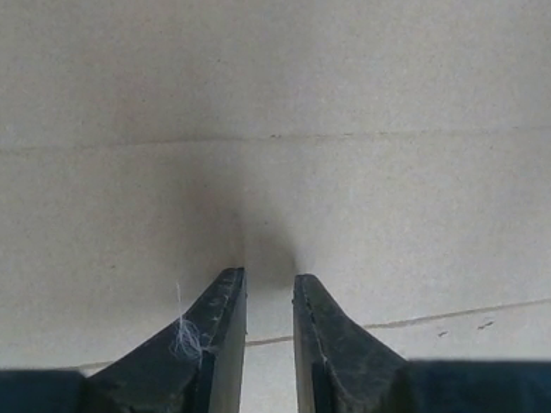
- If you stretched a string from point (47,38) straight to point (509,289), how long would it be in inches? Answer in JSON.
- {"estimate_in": 6.2}
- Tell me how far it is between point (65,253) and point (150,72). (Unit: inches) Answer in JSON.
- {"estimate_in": 1.9}
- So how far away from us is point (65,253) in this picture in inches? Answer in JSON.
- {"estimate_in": 5.3}
